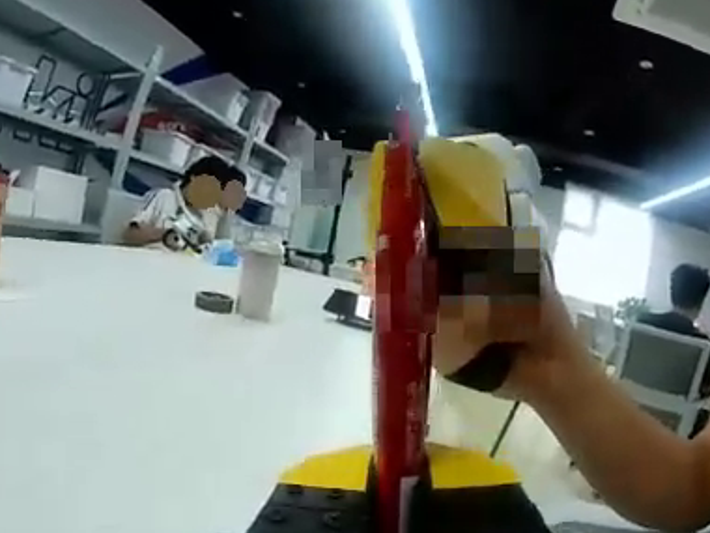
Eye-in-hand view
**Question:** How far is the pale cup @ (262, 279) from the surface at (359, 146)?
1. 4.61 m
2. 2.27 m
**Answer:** 1

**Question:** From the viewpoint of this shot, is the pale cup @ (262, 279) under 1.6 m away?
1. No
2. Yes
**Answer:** 2

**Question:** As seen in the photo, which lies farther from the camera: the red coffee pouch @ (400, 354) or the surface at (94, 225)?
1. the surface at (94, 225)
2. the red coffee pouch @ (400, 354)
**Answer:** 1

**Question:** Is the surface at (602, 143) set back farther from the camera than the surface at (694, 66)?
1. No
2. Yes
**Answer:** 2

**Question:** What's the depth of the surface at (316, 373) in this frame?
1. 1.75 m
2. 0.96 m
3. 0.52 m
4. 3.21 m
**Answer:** 3

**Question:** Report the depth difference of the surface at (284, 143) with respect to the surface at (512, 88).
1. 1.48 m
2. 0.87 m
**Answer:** 1

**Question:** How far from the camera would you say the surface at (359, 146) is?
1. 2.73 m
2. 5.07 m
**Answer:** 2

